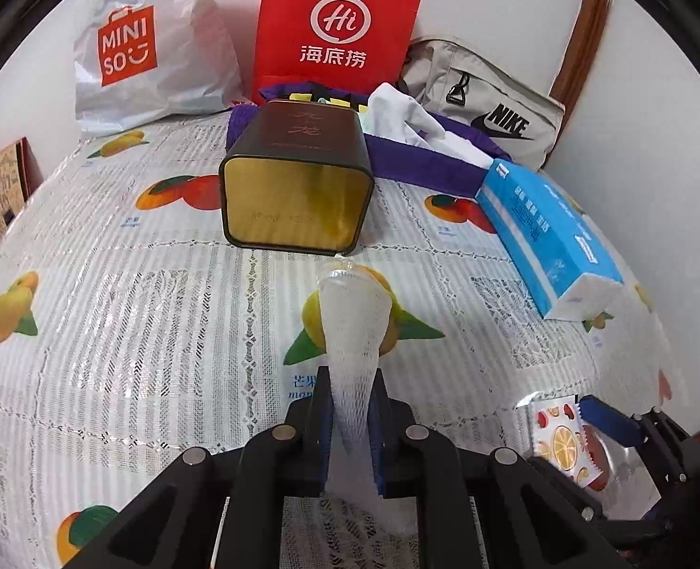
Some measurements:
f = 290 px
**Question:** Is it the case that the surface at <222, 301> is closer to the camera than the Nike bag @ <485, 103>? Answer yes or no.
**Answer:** Yes.

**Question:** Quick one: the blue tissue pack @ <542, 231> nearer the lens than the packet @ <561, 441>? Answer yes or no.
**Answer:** No.

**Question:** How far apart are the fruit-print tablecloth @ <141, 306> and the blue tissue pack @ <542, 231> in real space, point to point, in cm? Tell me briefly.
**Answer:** I get 27.7 centimetres.

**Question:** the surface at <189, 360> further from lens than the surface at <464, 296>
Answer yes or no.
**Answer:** No.

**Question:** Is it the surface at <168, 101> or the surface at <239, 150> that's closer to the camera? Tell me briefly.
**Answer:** The surface at <239, 150>, by the look of it.

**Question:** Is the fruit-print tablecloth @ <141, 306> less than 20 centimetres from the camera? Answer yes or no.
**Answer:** Yes.

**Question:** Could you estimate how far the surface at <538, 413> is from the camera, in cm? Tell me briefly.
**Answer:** Approximately 13.2 centimetres.

